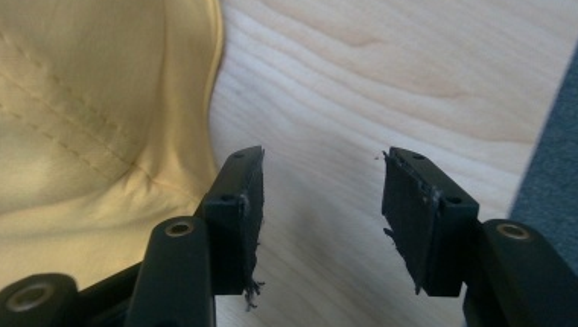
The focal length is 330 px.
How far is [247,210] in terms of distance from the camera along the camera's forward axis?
78mm

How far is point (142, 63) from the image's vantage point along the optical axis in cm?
9.9

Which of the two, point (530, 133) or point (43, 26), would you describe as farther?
point (530, 133)

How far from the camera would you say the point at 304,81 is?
0.533 ft

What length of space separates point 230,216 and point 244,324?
0.072 meters

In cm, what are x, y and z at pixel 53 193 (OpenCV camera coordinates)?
(-6.2, 0.8, 8.7)

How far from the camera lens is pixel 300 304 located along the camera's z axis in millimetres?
130

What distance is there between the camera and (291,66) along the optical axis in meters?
0.165

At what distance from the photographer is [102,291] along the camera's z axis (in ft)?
0.207

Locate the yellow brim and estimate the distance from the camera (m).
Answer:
(84, 114), 0.081 m

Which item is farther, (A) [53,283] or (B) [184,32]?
(B) [184,32]

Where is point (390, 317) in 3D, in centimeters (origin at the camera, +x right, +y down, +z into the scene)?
(4.0, 6.1, 13.1)

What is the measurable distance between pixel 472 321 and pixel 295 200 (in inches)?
3.33

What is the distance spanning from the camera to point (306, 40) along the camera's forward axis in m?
0.170

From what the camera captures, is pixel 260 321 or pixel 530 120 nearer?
pixel 260 321

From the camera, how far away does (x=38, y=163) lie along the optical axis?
80mm

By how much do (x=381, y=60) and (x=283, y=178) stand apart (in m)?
0.082
